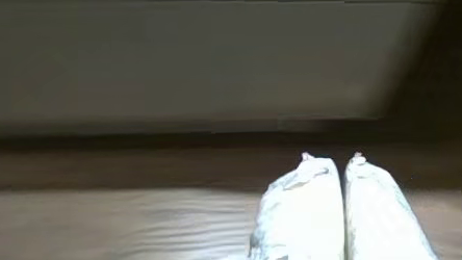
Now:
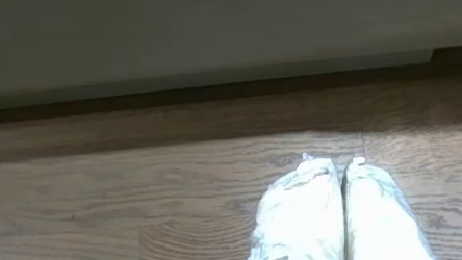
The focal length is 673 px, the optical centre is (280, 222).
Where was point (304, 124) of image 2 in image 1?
[193, 181]
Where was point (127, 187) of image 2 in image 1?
[1, 232]
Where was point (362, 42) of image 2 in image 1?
[253, 107]
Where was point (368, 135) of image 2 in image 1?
[253, 196]
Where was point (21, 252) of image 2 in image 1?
out of view
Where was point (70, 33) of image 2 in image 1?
out of view
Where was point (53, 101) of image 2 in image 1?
out of view
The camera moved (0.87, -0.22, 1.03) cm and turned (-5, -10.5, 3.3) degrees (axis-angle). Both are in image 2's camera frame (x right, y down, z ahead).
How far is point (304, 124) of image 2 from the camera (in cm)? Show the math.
Match in image 1: (193, 181)
Lens distortion: small
With the camera's turn undone = (193, 181) rotated by (5, 10.5, -3.3) degrees = (313, 124)
Parallax in x = 313 - 304 = 9 px, too small to triangulate
Depth by eye: about 90.6 cm
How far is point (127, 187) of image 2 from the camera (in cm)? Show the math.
Match in image 1: (1, 232)
Lens distortion: small
With the camera's turn undone = (1, 232) rotated by (5, 10.5, -3.3) degrees = (136, 186)
Parallax in x = 136 - 127 = 9 px, too small to triangulate
Depth by eye: about 90.7 cm
